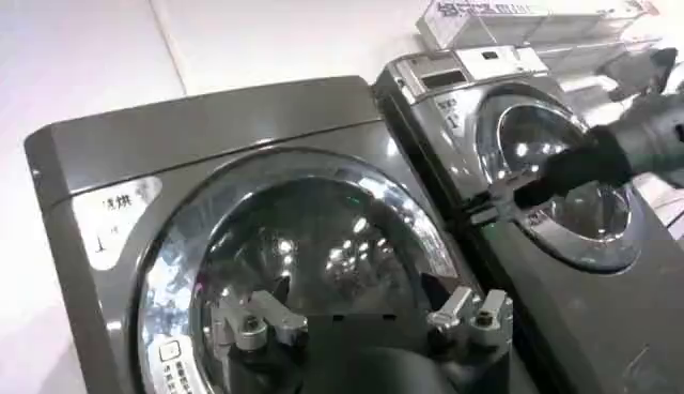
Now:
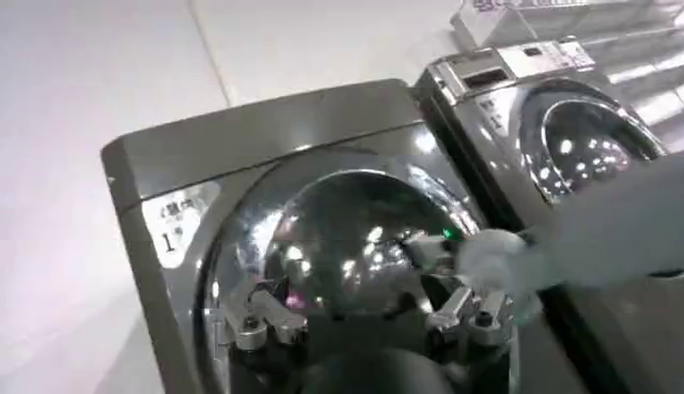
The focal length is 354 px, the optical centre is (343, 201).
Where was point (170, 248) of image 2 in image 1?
[101, 248]
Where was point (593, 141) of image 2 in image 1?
[547, 146]
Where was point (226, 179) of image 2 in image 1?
[168, 174]
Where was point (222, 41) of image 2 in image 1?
[181, 31]
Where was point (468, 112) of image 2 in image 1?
[426, 112]
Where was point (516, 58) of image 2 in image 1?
[474, 60]
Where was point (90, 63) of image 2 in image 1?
[27, 46]
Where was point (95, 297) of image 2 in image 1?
[29, 302]
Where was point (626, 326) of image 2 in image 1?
[572, 323]
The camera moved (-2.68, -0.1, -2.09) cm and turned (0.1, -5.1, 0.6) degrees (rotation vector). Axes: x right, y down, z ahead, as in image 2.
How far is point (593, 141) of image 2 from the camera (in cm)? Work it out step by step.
Match in image 1: (547, 146)
Lens distortion: small
Without the rotation = (547, 146) rotated by (-0.1, 5.1, -0.6) degrees = (591, 141)
Parallax in x = 591 − 593 = -2 px, too small to triangulate
Depth ≈ 92.7 cm
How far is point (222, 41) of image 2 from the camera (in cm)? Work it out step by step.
Match in image 1: (181, 31)
Lens distortion: small
Without the rotation = (181, 31) rotated by (-0.1, 5.1, -0.6) degrees = (216, 39)
Parallax in x = 216 − 222 = -6 px, too small to triangulate
Depth ≈ 178.9 cm
